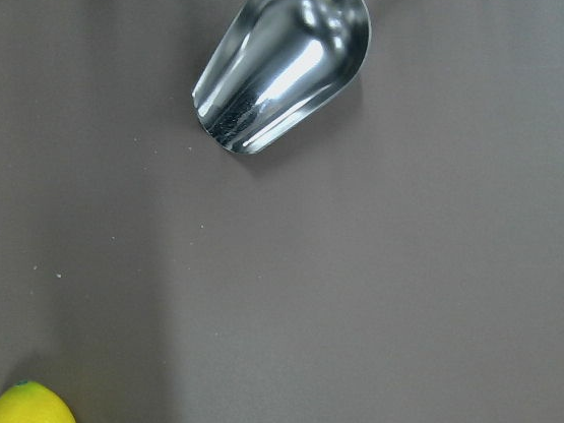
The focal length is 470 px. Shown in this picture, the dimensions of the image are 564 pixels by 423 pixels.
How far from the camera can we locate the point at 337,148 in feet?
1.24

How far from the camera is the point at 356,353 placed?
0.38 metres

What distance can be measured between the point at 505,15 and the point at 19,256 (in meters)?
0.43

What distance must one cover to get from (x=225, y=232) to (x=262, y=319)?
0.248 feet

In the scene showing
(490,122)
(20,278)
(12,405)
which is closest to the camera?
(12,405)

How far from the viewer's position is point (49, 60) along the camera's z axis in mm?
365

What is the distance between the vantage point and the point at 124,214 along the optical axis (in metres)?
0.37

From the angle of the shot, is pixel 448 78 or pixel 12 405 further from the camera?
pixel 448 78

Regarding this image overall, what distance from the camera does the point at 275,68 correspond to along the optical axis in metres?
0.35

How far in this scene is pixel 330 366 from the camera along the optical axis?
0.38m

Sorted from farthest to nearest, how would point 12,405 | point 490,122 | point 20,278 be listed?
point 490,122, point 20,278, point 12,405

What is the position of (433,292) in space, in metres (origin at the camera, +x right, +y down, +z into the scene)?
(0.122, 0.065, 0.382)

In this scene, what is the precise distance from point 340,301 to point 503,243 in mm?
141

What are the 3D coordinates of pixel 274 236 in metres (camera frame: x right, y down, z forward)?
(-0.006, 0.020, 0.375)

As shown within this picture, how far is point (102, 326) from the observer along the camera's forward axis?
0.37m

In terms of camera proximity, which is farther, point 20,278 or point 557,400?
point 557,400

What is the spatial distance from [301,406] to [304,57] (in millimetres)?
271

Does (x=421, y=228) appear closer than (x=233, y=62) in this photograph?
No

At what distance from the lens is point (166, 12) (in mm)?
372

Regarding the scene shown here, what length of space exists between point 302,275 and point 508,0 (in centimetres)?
28.1

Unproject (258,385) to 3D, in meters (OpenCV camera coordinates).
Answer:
(-0.019, 0.138, 0.373)

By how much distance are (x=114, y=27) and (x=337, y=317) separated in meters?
0.29

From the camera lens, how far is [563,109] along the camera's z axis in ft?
1.28
